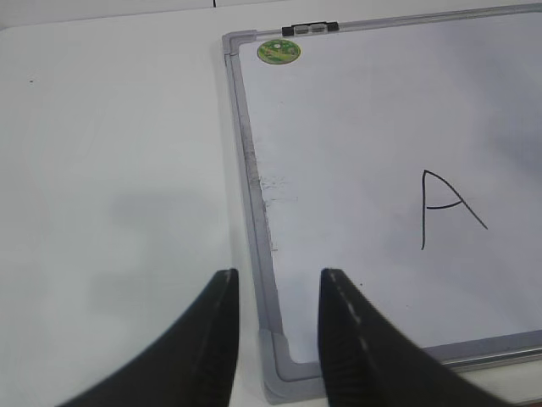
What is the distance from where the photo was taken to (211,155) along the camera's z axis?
42.5 centimetres

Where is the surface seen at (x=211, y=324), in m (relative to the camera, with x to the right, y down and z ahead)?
(-0.012, 0.028, 0.086)

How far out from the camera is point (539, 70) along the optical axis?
1.596 ft

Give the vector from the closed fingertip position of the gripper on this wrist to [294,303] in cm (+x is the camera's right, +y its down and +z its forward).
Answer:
(1.5, 5.1, 19.7)

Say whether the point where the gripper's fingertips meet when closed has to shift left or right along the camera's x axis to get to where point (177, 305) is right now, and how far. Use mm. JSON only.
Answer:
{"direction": "left", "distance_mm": 76}

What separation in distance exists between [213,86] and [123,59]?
0.131 meters

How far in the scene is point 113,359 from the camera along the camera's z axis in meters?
0.301

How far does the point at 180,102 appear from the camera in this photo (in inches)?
18.86

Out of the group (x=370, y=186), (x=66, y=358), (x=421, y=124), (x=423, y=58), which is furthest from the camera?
(x=423, y=58)

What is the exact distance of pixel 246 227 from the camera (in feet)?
1.207

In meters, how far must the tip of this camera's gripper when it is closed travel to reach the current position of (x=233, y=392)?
0.197

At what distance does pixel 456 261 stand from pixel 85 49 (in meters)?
0.503

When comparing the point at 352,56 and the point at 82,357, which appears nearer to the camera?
the point at 82,357

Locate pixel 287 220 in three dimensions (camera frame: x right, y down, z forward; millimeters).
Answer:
(14, 27, 365)

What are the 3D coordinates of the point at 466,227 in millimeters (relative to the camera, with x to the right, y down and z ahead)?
(165, 32, 356)

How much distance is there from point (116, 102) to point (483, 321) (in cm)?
42.3

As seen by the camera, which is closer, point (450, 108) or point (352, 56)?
point (450, 108)

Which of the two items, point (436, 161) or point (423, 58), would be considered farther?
point (423, 58)

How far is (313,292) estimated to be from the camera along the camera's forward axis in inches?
12.69

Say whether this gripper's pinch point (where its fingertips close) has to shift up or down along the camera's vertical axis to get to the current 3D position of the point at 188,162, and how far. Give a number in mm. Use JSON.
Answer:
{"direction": "up", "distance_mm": 63}

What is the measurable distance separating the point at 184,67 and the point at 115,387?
49.8 cm

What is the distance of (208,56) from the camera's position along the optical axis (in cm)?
53.3

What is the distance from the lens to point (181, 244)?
359mm

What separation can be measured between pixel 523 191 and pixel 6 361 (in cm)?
44.3

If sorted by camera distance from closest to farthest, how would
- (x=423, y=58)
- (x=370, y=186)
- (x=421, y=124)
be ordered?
(x=370, y=186)
(x=421, y=124)
(x=423, y=58)

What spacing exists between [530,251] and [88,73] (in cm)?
50.6

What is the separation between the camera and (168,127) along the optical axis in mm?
452
